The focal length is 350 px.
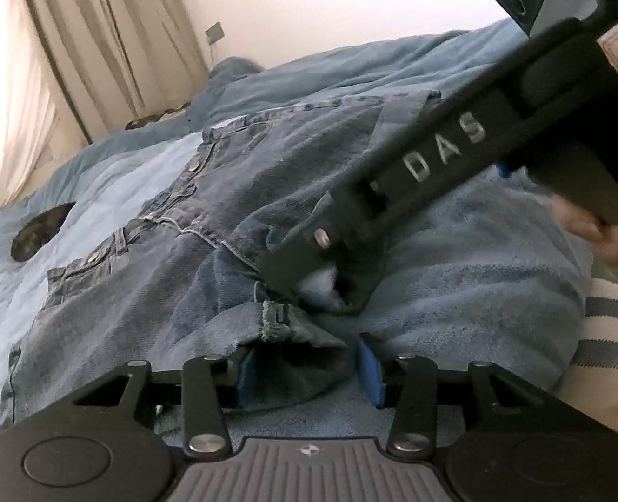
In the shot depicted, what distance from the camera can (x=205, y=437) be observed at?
0.060 meters

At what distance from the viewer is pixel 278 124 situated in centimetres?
35.6

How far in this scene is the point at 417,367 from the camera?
3.63 inches

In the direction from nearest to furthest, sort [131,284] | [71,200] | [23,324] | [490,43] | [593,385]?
[593,385]
[131,284]
[23,324]
[490,43]
[71,200]

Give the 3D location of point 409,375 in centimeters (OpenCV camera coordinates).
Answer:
(2.7, 3.4, 8.7)

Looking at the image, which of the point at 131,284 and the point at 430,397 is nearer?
the point at 430,397

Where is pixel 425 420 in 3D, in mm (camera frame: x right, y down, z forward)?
(25, 36, 65)

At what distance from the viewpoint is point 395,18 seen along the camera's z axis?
82.3 cm

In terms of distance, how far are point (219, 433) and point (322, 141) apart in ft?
0.803

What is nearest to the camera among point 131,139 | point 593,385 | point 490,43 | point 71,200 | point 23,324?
point 593,385

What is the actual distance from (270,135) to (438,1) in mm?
751

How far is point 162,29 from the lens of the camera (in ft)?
4.597

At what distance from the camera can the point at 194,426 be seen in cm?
6.4

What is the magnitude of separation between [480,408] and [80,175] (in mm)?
1397

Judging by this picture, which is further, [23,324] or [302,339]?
[23,324]

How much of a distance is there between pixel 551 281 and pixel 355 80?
0.824 meters

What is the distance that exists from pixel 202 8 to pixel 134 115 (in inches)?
25.09

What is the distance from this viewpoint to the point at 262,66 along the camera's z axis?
134.3cm

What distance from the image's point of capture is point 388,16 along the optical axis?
831 millimetres

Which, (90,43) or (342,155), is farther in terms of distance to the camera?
(90,43)

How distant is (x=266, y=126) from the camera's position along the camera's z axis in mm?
369

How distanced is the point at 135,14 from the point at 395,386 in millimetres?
1948

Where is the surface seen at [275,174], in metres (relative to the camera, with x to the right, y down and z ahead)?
(-0.026, -0.059, 0.263)
